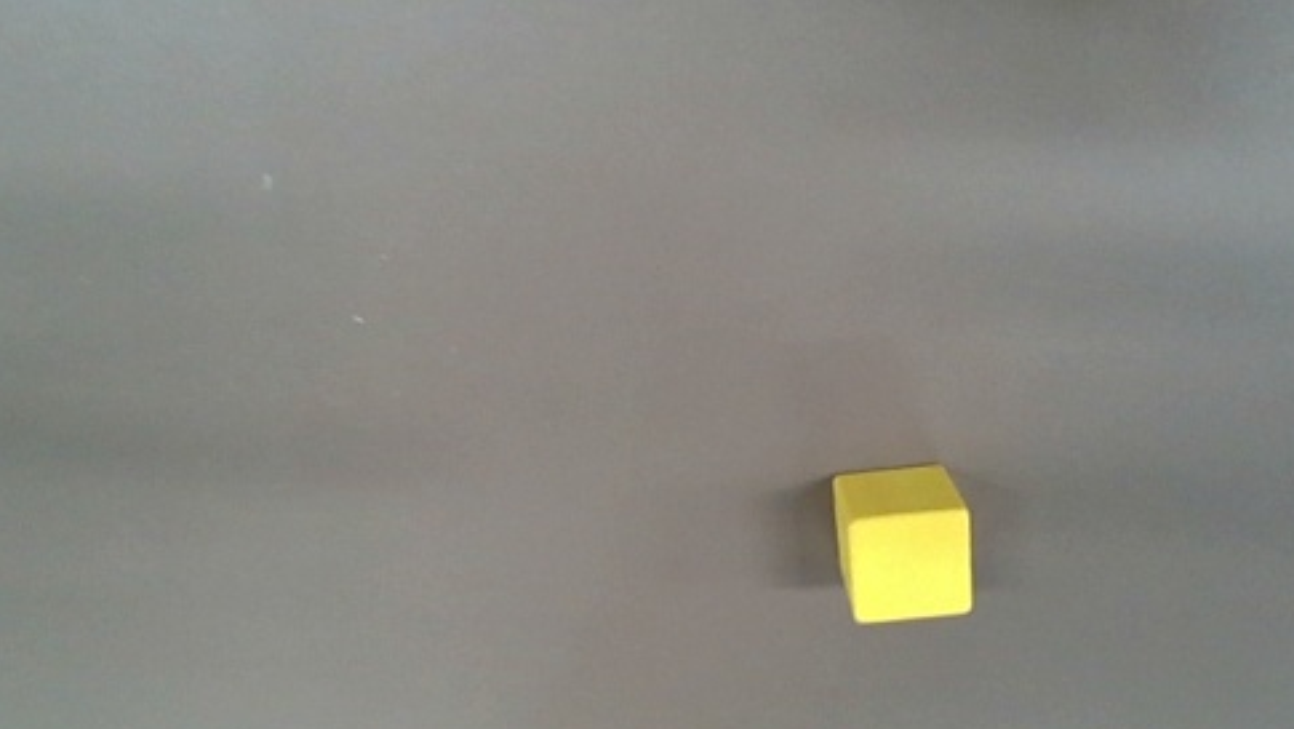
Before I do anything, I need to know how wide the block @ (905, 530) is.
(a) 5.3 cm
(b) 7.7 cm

a

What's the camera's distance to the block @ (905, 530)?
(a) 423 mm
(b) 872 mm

a

